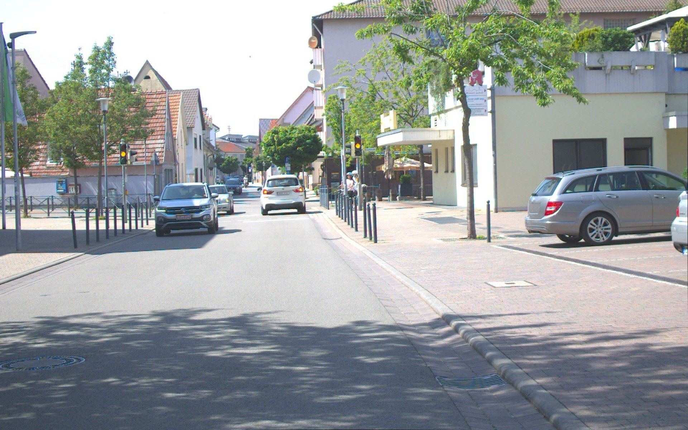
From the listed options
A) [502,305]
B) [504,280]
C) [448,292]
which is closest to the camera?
[502,305]

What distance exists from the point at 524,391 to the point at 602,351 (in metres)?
1.47

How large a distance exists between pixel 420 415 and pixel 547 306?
18.4ft

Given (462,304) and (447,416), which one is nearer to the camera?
(447,416)

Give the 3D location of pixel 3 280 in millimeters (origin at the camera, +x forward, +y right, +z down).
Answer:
(18561, -5119, 1046)

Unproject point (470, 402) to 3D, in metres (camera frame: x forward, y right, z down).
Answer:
(8.29, 0.87, 1.29)

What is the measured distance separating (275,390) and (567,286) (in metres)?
7.06

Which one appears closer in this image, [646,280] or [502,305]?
[502,305]

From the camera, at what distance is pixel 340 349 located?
10.5 meters

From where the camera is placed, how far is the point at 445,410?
7945 mm

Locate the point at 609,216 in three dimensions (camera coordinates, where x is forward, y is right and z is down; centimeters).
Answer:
(2289, 500, 10)

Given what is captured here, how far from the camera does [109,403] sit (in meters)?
8.19

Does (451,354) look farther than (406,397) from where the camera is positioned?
Yes

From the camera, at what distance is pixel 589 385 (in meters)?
8.60

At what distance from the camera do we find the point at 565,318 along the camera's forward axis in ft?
39.3

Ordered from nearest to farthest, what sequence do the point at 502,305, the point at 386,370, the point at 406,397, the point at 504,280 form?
the point at 406,397 → the point at 386,370 → the point at 502,305 → the point at 504,280

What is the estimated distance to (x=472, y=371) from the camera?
381 inches

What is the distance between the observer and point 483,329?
11352 mm

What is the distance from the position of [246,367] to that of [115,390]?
1.29m

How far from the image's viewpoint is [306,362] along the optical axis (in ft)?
32.5

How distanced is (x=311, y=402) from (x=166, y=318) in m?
4.77

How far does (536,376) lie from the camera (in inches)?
352

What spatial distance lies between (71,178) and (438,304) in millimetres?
65445
